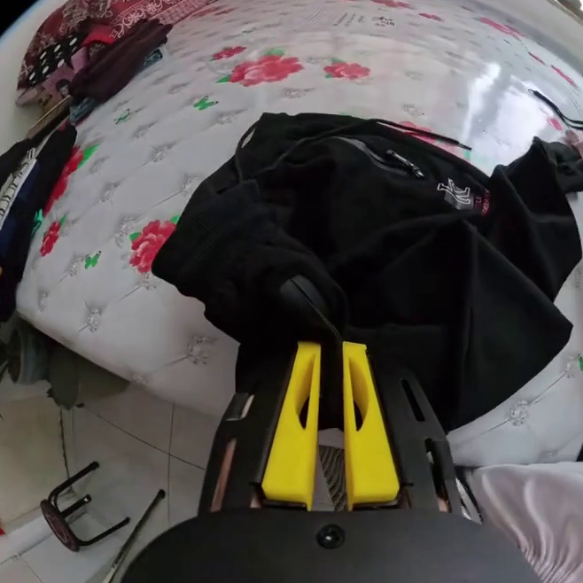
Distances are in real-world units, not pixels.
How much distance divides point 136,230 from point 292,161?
0.232 meters

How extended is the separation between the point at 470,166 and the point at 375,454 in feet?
1.146

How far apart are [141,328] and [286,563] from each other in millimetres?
310

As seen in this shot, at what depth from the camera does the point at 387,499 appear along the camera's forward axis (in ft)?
0.154

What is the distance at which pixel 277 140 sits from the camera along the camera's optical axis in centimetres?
30.1

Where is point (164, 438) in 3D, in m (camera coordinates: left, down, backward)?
(0.675, 0.687, -1.035)

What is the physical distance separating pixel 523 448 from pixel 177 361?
17.01 inches

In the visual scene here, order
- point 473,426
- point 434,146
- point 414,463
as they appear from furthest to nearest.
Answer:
point 434,146
point 473,426
point 414,463

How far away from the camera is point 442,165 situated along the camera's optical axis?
25.7cm

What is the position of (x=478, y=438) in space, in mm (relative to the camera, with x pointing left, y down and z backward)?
(-202, 154, -187)

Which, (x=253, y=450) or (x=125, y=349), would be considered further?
(x=125, y=349)

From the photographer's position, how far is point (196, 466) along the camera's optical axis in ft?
3.213

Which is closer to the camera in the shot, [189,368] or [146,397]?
[189,368]

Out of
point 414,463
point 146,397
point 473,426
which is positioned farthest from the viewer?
point 146,397

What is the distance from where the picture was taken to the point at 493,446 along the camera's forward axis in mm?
180

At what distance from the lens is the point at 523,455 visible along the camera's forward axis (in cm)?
16.7

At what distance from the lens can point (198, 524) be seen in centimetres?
4.1

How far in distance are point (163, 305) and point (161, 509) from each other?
1456mm

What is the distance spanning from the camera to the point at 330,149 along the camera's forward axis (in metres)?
0.269

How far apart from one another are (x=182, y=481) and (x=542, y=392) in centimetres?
145.2

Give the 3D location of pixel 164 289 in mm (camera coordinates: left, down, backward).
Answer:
(154, -8, -288)

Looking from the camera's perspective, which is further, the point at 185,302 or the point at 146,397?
the point at 146,397

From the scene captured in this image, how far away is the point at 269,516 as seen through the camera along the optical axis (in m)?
0.042
